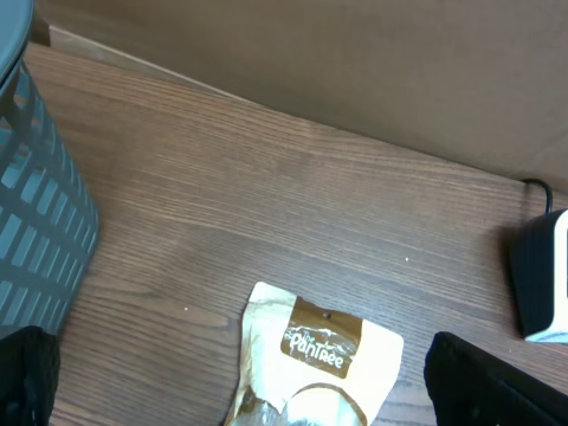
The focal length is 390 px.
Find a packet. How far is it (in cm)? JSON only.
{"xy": [320, 359], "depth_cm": 35.9}
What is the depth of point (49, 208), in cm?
26.3
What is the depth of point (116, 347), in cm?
37.8
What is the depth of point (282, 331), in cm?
36.6
